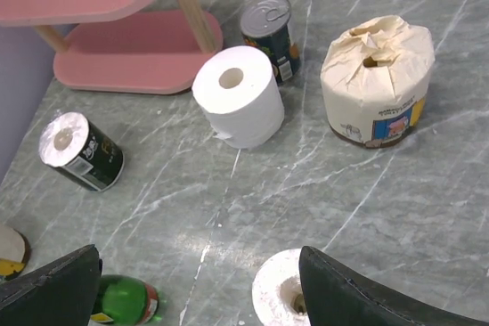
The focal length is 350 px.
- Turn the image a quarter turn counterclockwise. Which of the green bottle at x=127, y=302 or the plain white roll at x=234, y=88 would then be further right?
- The green bottle
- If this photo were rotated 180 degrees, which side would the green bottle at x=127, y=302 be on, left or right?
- Right
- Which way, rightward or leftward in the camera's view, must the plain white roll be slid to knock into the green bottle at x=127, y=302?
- Leftward
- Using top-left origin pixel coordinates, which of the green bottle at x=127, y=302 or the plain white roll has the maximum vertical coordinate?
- The green bottle
